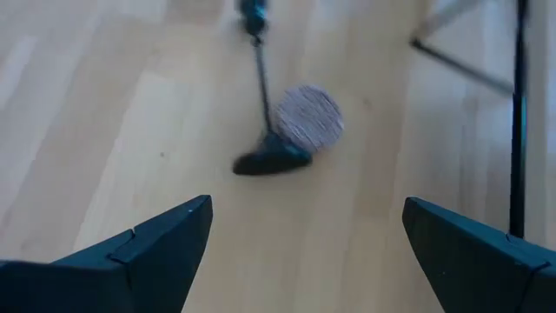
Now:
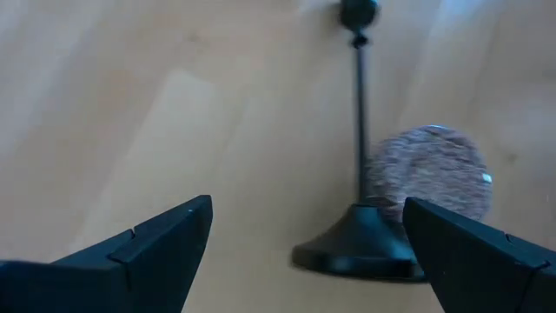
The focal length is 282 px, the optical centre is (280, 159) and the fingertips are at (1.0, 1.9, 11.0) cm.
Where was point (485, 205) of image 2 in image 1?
[339, 130]
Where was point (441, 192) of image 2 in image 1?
[313, 125]
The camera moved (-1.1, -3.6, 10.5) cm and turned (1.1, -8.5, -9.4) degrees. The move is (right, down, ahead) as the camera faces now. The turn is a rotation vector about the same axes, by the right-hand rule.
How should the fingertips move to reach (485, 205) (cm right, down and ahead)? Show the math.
In image 1: (339, 130)
Lens distortion: small
With the camera's turn undone = (339, 130) rotated by (-1.1, 8.5, 9.4) degrees = (388, 148)
Parallax in x = 388 - 485 = -97 px
Pixels from centre = 388 - 280 = 108 px
Depth = (focal length · move right - pixels from centre · move ahead) / parallax = (282 · (-1.1) - 108 · 10.5) / (-97) = (-310.2 - 1134) / (-97) = -1444.2 / (-97) = 14.9 cm
Right of the camera ≈ 11.0 cm
Down from the camera ≈ 2.5 cm
From the fingertips = (right, down, depth) - fingertips = (11.0, 2.5, 14.9) - (1.0, 1.9, 11.0) = (10.0, 0.6, 3.9) cm
Between the fingers? no
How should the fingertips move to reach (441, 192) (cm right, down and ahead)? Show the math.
In image 1: (313, 125)
Lens distortion: small
With the camera's turn undone = (313, 125) rotated by (-1.1, 8.5, 9.4) degrees = (361, 139)
Parallax in x = 361 - 441 = -80 px
Pixels from centre = 361 - 280 = 81 px
Depth = (focal length · move right - pixels from centre · move ahead) / parallax = (282 · (-1.1) - 81 · 10.5) / (-80) = (-310.2 - 850.5) / (-80) = -1160.7 / (-80) = 14.5 cm
Right of the camera = (x - centre x) · depth / focal length = (441 - 280) · 14.5 / 282 = 8.3 cm
Down from the camera = (y - centre y) · depth / focal length = (192 - 159) · 14.5 / 282 = 1.7 cm
From the fingertips = (right, down, depth) - fingertips = (8.3, 1.7, 14.5) - (1.0, 1.9, 11.0) = (7.3, -0.2, 3.5) cm
Between the fingers? no
